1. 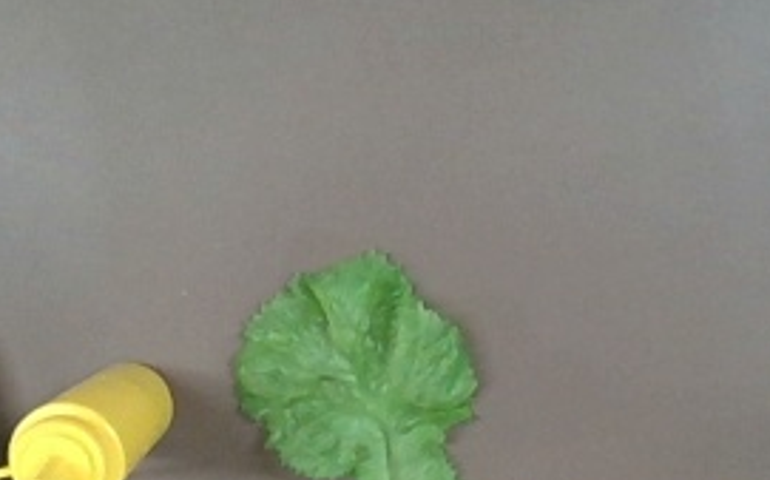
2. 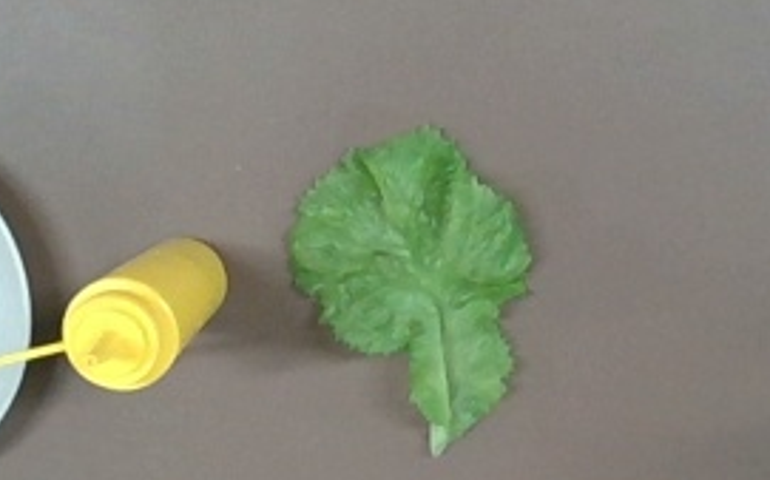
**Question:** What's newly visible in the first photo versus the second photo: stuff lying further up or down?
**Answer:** up

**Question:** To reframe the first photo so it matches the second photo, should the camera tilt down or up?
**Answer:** down

